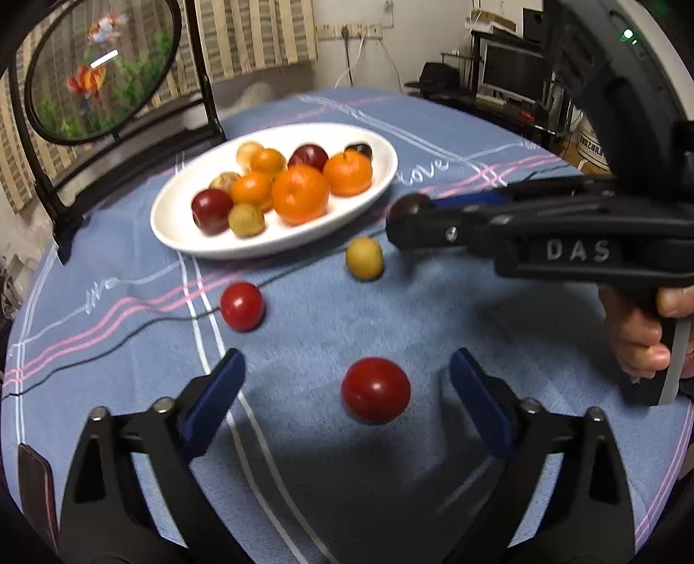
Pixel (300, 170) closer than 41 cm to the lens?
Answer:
yes
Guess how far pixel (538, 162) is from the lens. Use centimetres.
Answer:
27.7 cm
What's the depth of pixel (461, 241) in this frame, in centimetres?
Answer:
10.0 cm
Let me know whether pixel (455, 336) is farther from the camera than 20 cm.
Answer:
no
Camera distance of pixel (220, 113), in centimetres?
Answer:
83.1 cm
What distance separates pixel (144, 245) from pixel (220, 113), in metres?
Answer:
0.912 m
